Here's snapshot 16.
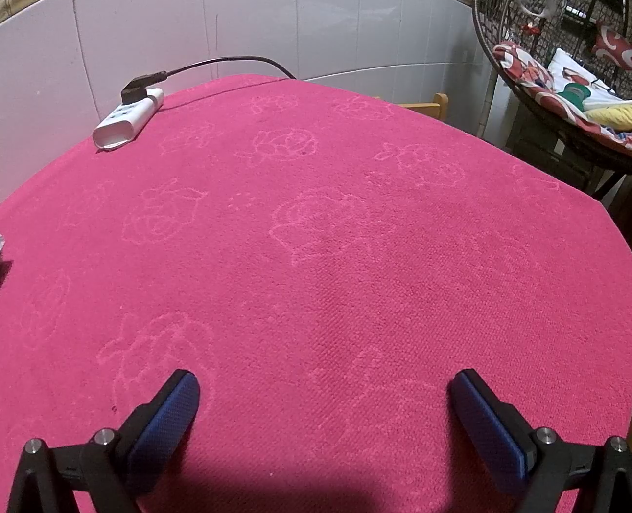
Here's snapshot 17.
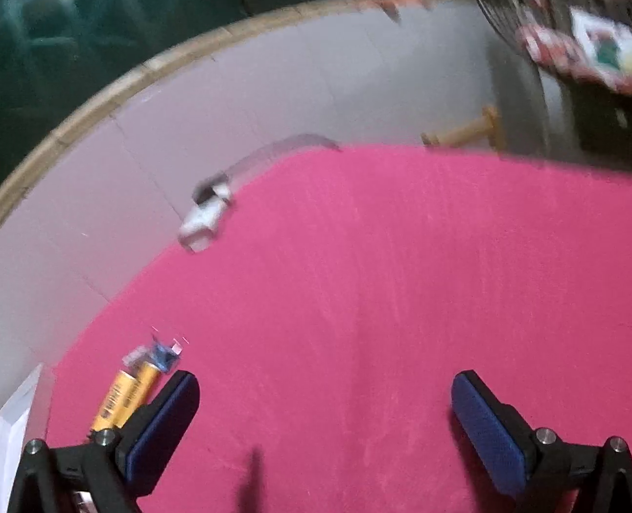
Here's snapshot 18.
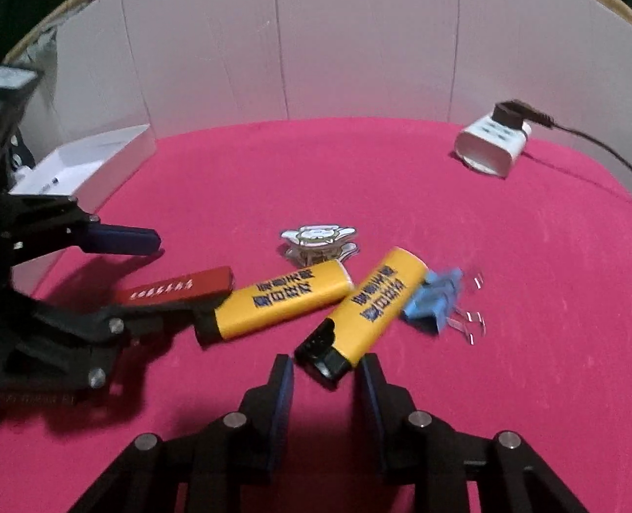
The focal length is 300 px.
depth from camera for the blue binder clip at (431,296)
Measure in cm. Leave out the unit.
12.3
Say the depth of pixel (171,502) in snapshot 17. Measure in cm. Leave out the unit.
12.2
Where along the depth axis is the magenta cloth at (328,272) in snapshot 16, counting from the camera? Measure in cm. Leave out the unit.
14.2
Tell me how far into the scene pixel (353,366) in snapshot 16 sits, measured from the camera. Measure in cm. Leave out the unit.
11.2
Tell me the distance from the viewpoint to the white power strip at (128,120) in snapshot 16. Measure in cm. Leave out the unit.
24.1
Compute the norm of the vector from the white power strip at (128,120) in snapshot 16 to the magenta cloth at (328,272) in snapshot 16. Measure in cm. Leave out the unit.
26.6
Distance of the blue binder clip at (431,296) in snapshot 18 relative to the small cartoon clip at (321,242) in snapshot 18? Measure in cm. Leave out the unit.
5.5
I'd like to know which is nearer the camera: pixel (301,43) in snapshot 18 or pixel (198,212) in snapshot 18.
pixel (198,212) in snapshot 18
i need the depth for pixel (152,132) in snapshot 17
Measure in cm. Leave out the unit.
38.4
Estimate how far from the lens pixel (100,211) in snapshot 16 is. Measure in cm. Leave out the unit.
18.3
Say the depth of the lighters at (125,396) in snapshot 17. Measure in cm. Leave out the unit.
19.9
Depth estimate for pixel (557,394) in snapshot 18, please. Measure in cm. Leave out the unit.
8.2
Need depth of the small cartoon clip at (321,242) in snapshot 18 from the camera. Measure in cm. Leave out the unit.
13.7
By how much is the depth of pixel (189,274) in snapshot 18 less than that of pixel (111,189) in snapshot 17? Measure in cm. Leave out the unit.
23.4
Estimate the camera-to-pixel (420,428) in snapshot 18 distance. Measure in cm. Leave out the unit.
6.5
